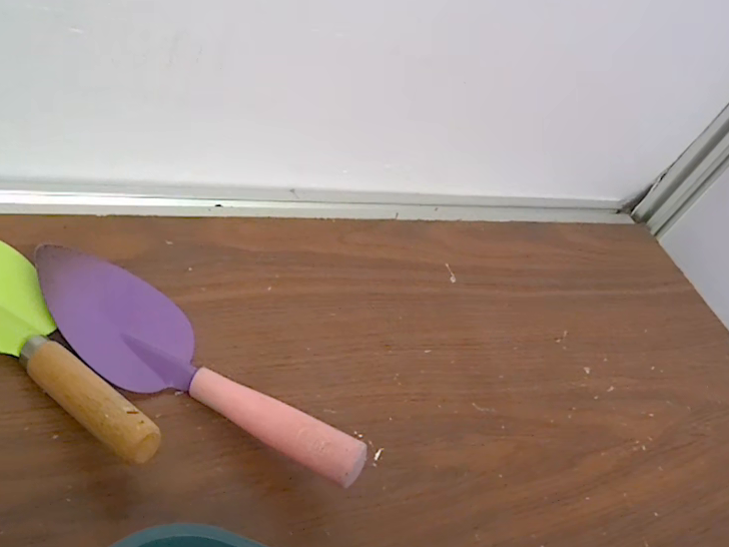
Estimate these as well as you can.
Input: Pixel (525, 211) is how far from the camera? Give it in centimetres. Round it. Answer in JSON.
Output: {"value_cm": 69}
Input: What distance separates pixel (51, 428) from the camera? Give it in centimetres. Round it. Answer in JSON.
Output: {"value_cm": 32}
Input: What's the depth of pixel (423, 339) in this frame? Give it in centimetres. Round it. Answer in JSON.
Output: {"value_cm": 50}
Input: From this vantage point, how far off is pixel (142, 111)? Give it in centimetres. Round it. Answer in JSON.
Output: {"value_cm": 44}
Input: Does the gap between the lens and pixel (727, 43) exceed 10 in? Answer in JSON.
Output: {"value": true}
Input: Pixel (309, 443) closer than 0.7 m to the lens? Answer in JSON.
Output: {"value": true}
